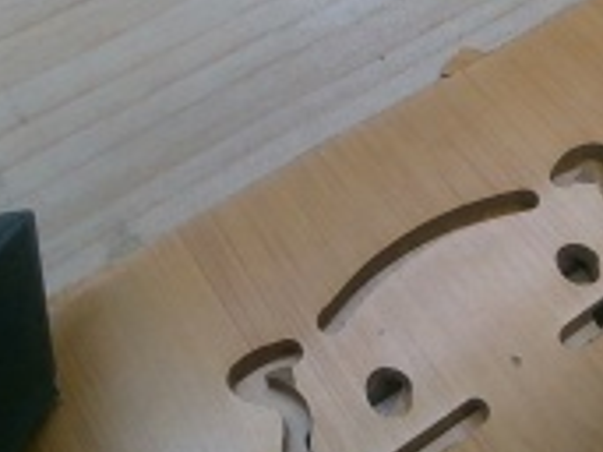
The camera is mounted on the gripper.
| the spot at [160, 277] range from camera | 11 centimetres |
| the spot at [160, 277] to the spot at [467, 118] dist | 5 centimetres |
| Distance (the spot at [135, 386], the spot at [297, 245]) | 3 centimetres |
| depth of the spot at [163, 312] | 11 centimetres |
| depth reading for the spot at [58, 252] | 12 centimetres |
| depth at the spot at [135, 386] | 10 centimetres |
